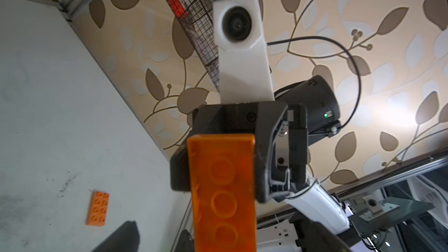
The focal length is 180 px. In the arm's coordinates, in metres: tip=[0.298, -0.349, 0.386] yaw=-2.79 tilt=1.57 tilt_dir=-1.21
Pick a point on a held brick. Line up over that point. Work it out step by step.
Held brick: pixel (224, 205)
Spot straight below the gripper: (222, 230)
Offset right in the picture ≈ -0.008 m
Offset up in the picture ≈ 0.006 m
Picture right, in the arm's axes = (cos(yaw), sin(yaw)) = (cos(-2.79), sin(-2.79)) = (-0.939, -0.344)
Picture up, in the arm's axes = (-sin(yaw), cos(yaw)) = (0.344, -0.939)
Move = offset right * picture right + offset up * picture up = -0.008 * (-0.939, -0.344) + 0.006 * (0.344, -0.939) = (0.010, -0.003) m
New position = tip + move = (0.298, -0.349) + (0.010, -0.003) = (0.308, -0.352) m
Length of the move = sqrt(0.010^2 + (-0.003)^2) = 0.010 m
Lined up before the move (within 0.02 m)? 0.010 < 0.02, so yes
